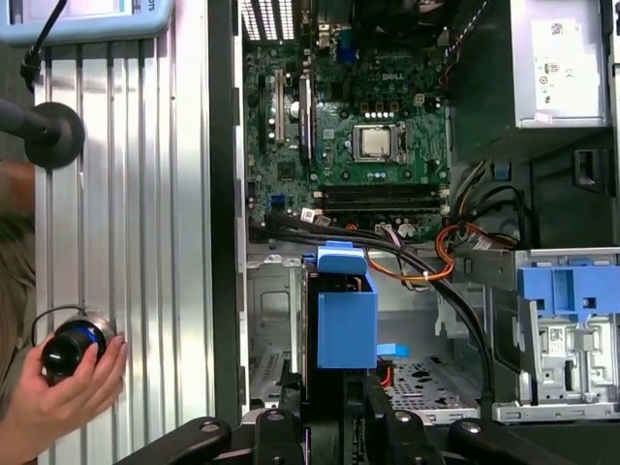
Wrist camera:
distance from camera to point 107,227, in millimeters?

The camera is 477 mm from point 107,227.

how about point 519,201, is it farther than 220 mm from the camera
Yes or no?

yes

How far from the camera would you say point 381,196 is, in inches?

It's about 17.9 in away.

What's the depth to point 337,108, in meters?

Point 337,108 sits about 0.467 m away.

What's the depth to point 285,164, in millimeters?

Somewhere near 464 mm.

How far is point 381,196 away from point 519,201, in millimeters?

166 mm

